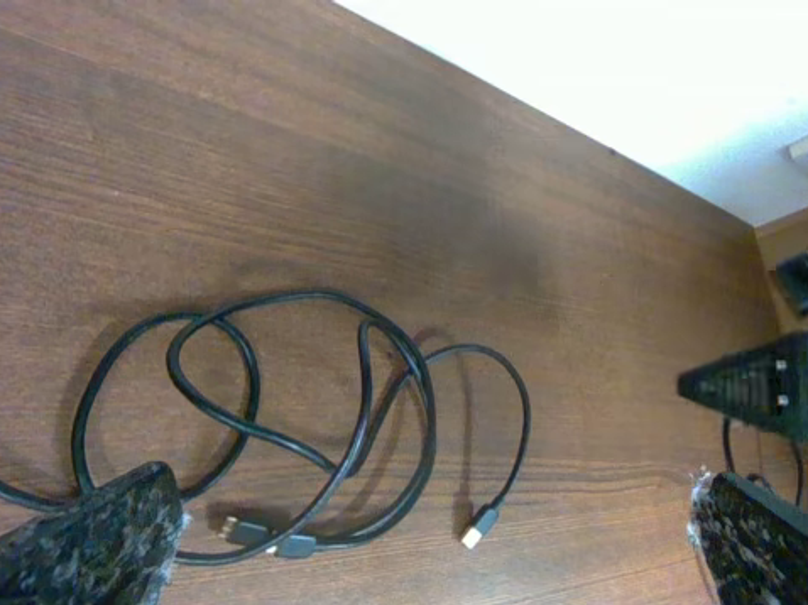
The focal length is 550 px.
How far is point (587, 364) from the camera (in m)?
0.548
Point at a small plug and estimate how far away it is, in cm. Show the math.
Location: (482, 521)
Endpoints: (463, 542), (495, 509)
Span in the image = √((495 - 463)² + (542 - 509)²) = 46 px
Actual span ≈ 3.3 cm
Depth = focal length · actual span / span in the image = 550 · 3.3 / 46 = 39.5 cm
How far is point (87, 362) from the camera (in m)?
0.281
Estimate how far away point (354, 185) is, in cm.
42.8
